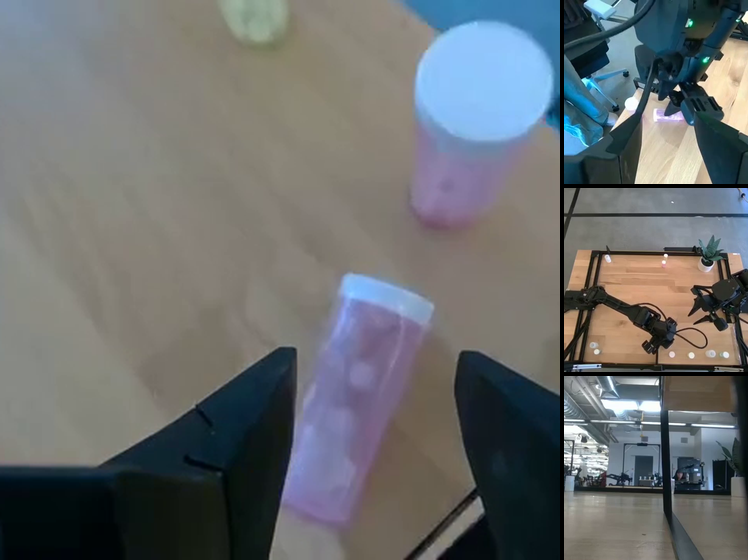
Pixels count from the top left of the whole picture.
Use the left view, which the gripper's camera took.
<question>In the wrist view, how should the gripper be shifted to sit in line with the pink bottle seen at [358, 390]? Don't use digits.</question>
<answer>left by zero centimetres, down by two centimetres</answer>
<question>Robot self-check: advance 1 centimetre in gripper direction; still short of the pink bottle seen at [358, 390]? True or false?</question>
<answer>true</answer>
